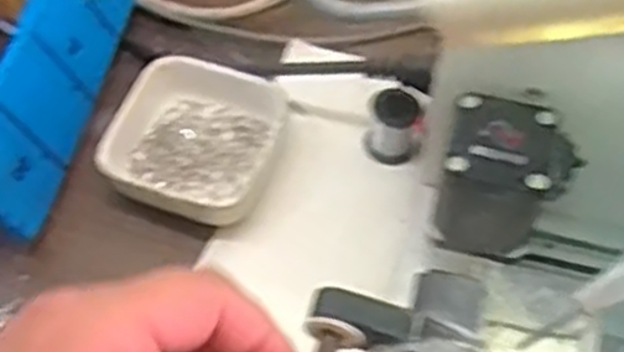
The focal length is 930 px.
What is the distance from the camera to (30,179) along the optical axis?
1.533 feet

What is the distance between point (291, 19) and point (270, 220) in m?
0.147

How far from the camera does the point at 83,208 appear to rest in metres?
0.489

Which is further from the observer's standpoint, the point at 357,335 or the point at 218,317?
the point at 357,335

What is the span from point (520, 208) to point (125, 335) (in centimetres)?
18.0

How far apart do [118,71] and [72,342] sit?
1.020 ft

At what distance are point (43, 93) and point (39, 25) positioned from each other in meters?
0.035

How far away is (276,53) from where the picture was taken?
0.538 meters

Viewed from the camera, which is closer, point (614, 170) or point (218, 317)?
point (218, 317)

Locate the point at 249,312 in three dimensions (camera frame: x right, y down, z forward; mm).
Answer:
(-18, 40, 270)

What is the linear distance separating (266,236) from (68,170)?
0.384ft

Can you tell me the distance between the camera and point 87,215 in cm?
48.7

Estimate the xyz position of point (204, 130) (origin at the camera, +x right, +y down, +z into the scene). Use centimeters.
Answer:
(-5.8, -2.5, 50.2)

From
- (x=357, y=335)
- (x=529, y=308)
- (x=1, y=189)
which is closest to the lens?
(x=357, y=335)

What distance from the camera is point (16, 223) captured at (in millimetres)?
458

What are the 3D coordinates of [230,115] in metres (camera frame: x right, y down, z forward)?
(-0.045, -0.033, 0.509)

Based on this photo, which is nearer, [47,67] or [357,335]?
[357,335]

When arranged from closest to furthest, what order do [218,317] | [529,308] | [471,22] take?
[471,22]
[218,317]
[529,308]

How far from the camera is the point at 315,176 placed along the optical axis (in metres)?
0.486

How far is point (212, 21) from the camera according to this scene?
54.0 centimetres

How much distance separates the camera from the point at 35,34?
1.546 ft

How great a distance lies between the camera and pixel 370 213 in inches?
19.04

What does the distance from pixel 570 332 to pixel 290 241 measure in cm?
14.1
